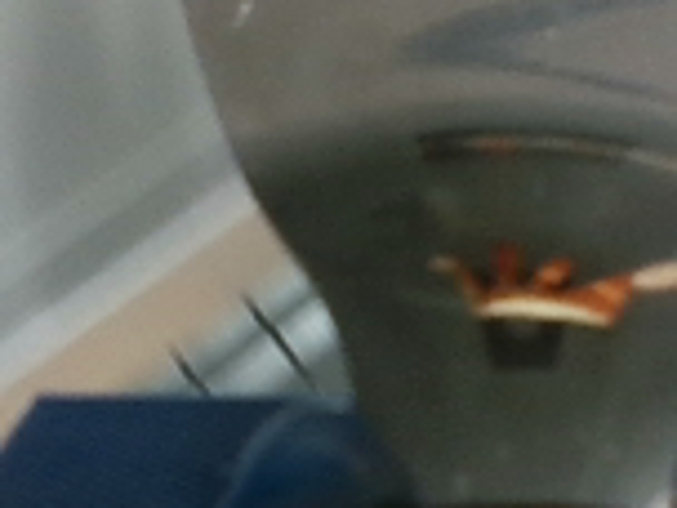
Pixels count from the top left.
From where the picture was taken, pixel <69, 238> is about 0.164 m away.
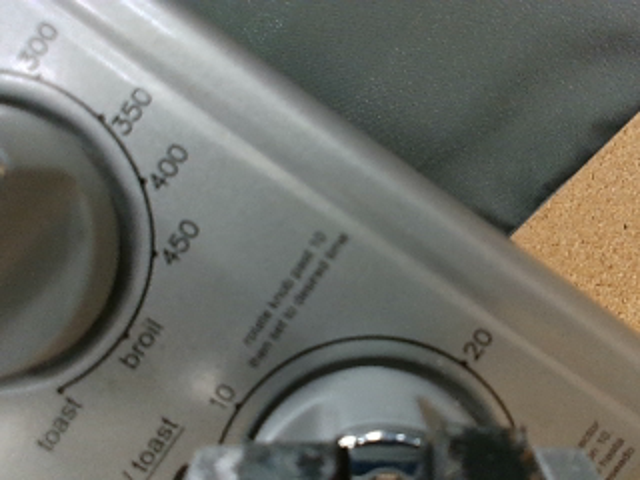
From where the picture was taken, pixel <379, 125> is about 0.344 m away.
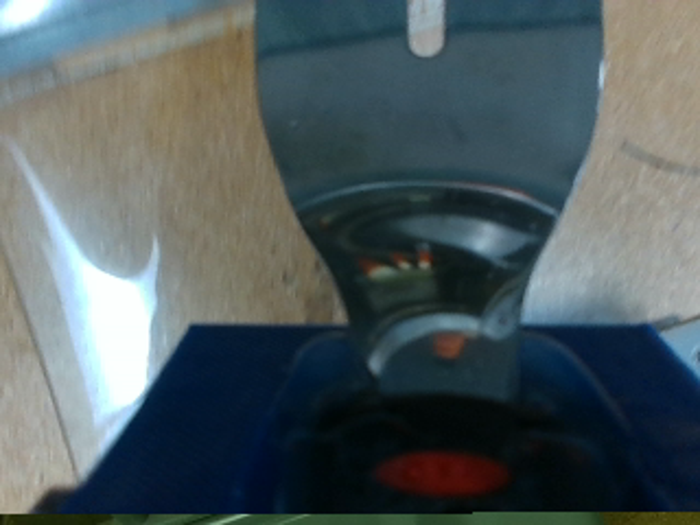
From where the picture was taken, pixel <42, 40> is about 0.191 m away.
